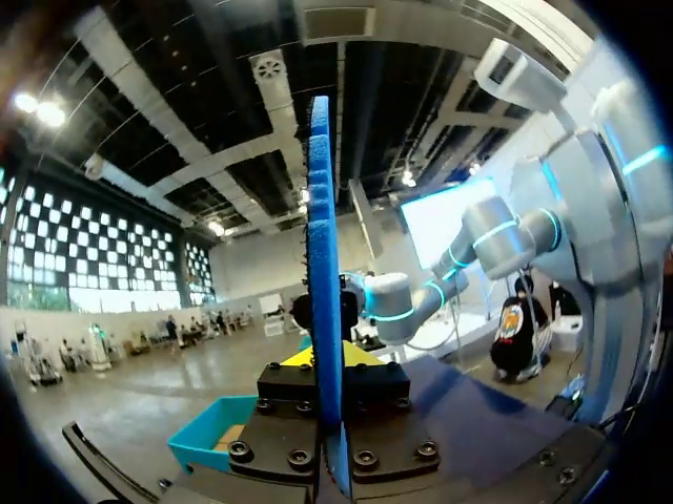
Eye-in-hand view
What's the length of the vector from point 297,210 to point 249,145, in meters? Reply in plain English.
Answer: The vector from point 297,210 to point 249,145 has a length of 3.831 meters.
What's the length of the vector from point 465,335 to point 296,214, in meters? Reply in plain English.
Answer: The vector from point 465,335 to point 296,214 has a length of 7.447 meters.
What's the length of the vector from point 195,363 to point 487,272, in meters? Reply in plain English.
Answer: The vector from point 195,363 to point 487,272 has a length of 6.491 meters.
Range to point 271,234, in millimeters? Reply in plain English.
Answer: Looking through the camera, point 271,234 is about 8518 millimeters away.
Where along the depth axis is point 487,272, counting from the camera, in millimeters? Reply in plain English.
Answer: Point 487,272 appears at a camera distance of 389 millimeters.
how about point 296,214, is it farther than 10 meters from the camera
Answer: no
